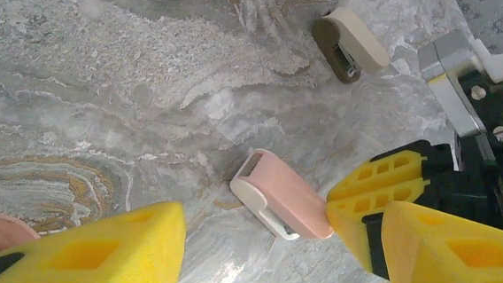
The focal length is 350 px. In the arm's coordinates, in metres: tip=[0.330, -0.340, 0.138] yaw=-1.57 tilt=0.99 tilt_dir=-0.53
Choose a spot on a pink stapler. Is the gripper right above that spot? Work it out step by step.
Pink stapler: pixel (275, 193)
Going straight down, the gripper lands at: (143, 220)
Gap right in the image ≈ 0.064 m
Gap up in the image ≈ 0.015 m
Image right, in the arm's axes = (cos(yaw), sin(yaw)) = (cos(-1.57), sin(-1.57)) = (0.001, -1.000)
Image up, in the arm's axes = (-sin(yaw), cos(yaw)) = (1.000, 0.001)
Move = gap right × image right + gap up × image up = 0.064 × (0.001, -1.000) + 0.015 × (1.000, 0.001) = (0.015, -0.064) m
Target = tip + move = (0.330, -0.340) + (0.015, -0.064) = (0.345, -0.404) m
Length of the move = √(0.015² + (-0.064)²) = 0.066 m
Lined up (within 0.02 m)? 0.066 ≥ 0.02, so no
